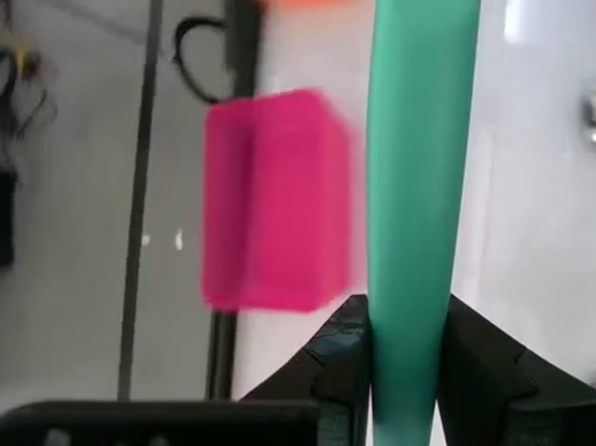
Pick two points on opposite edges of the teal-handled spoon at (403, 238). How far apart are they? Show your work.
Real span ≈ 1.6 cm
Opposite edges: (369, 235), (455, 243)
Apparent span = sqrt((455 - 369)^2 + (243 - 235)^2) = 86 px
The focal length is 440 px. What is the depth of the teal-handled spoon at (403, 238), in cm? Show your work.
Depth = focal length * real span / apparent span = 440 * 1.6 / 86 = 8.2 cm
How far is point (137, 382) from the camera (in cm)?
166.4
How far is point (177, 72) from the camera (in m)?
1.619
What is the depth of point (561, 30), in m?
0.342
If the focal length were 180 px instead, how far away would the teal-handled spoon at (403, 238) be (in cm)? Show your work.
Depth = focal length * real span / apparent span = 180 * 1.6 / 86 = 3.3 cm
